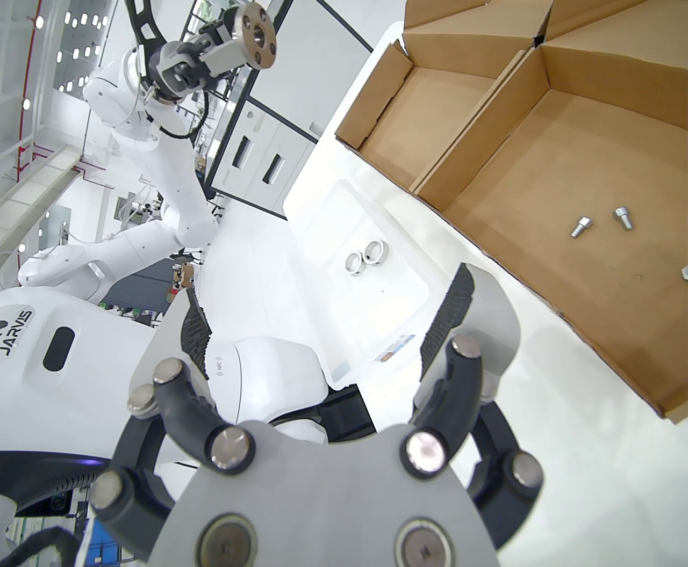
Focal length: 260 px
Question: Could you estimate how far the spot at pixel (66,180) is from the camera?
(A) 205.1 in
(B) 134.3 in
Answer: A

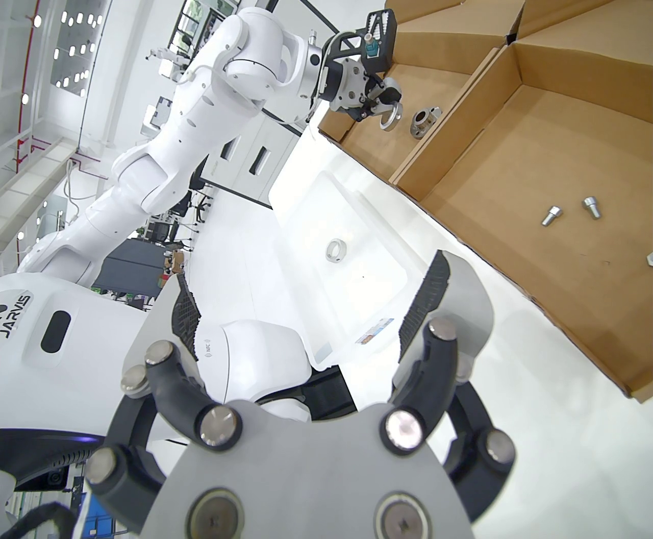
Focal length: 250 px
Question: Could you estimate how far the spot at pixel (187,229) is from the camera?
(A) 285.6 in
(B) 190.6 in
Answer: B

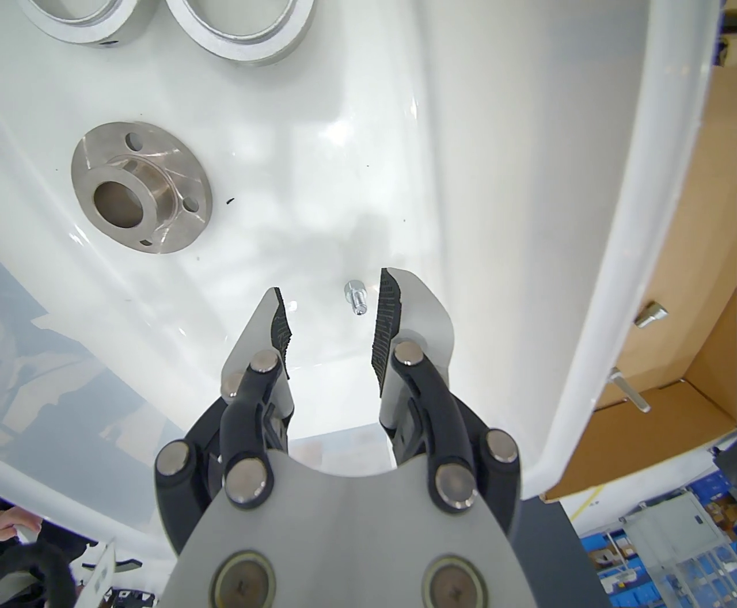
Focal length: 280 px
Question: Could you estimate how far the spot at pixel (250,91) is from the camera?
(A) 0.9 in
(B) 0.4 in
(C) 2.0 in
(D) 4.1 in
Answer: D

